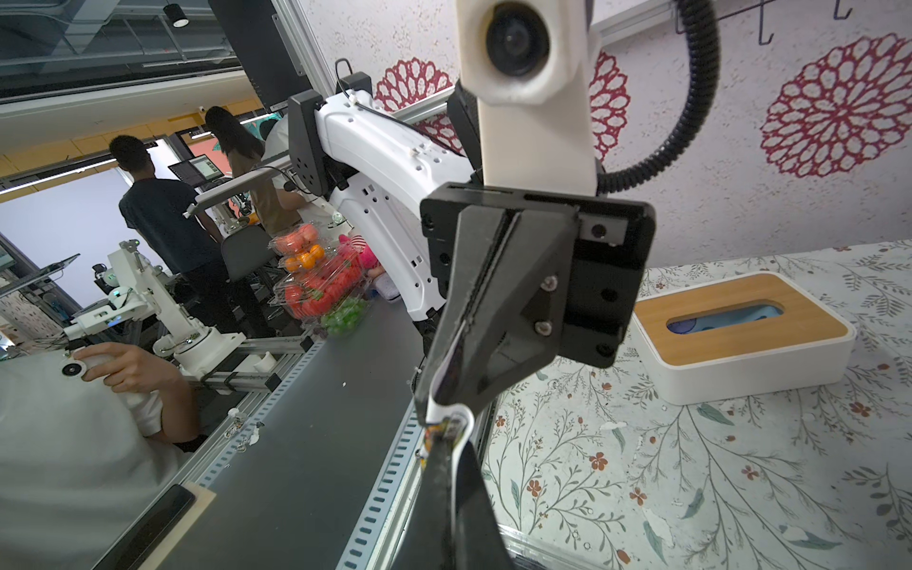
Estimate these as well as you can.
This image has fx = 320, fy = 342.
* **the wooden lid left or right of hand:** Right.
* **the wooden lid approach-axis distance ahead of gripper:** 244mm.
